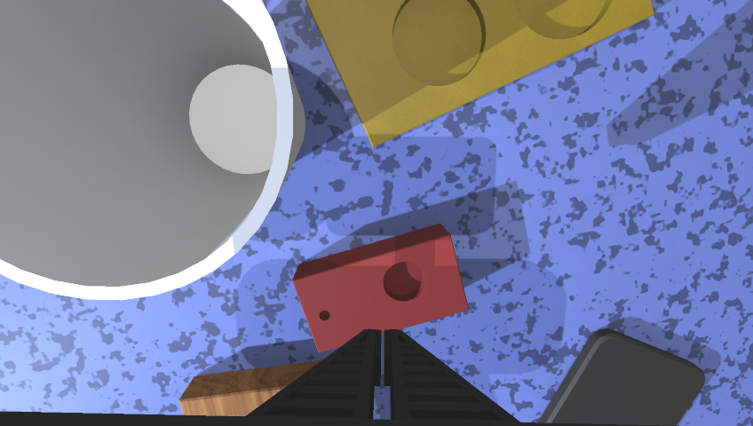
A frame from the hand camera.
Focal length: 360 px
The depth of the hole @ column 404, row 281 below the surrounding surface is 0.7 centimeters.
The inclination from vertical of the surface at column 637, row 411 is 90 deg.
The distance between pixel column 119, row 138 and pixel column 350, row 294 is 10.6 centimeters.
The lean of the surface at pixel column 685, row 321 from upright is 90 deg.
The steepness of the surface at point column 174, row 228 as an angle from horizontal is 83 deg.
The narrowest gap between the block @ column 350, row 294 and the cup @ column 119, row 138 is 4.4 centimeters.
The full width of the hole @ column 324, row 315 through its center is 0.5 centimeters.
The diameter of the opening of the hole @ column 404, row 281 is 1.9 centimeters.
